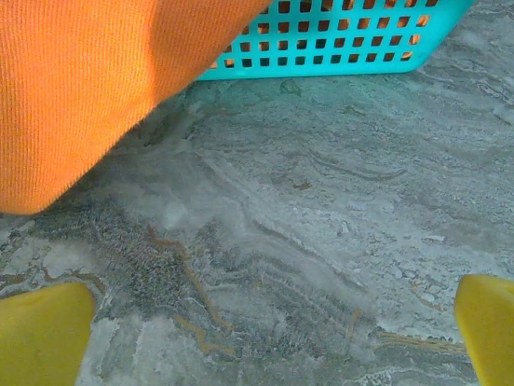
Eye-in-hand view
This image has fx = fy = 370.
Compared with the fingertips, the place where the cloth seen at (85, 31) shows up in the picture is higher.
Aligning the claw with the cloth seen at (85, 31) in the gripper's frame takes 2.4 inches left and 2.3 inches up.
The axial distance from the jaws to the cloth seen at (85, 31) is 2.2 inches.
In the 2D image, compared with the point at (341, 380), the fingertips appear higher.
